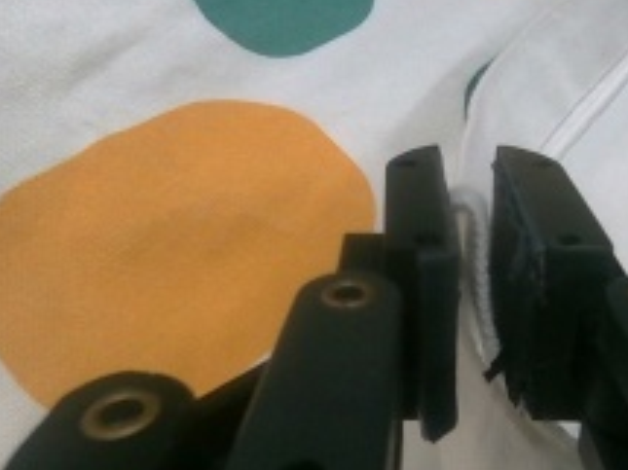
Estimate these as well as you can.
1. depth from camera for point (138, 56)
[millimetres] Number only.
182
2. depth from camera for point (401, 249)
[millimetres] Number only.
88
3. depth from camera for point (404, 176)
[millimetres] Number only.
111
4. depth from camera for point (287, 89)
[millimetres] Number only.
190
